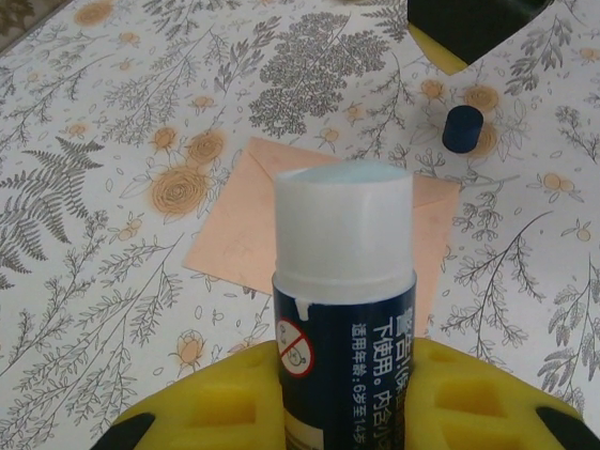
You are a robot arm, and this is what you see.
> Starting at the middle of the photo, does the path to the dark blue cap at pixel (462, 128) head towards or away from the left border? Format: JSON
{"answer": "away from"}
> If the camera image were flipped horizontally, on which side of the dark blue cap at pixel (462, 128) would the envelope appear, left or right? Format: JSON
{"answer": "right"}
